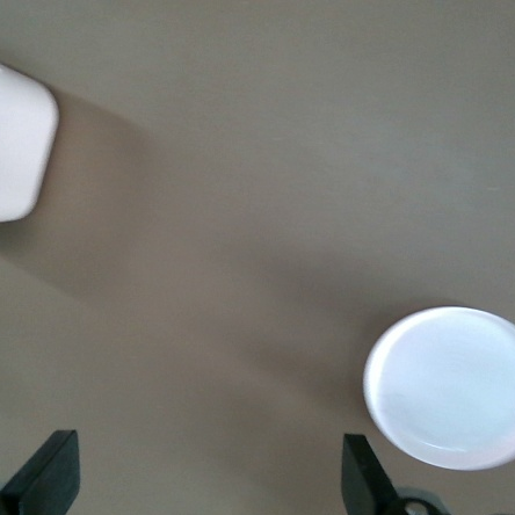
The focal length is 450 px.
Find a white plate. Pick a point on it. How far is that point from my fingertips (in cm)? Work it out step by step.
Where the fingertips would meet: at (214, 443), depth ≈ 16.4 cm
White plate: at (458, 387), depth ≈ 50.1 cm
Ahead = object depth - fingertip depth = 50.1 - 16.4 = 33.7 cm
Right of the fingertips ≈ 25.1 cm
Down from the fingertips ≈ 6.1 cm
Straight-line distance = √(ahead² + right² + down²) = √(33.7² + 25.1² + 6.1²) = 42.5 cm
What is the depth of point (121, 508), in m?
0.671
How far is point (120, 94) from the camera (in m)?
0.584
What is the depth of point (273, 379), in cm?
57.2
